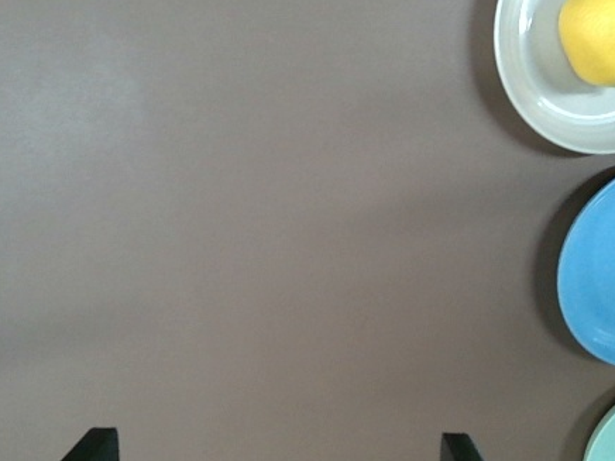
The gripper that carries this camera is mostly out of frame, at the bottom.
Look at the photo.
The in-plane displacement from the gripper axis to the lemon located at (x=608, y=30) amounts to 219 mm right and 201 mm up.
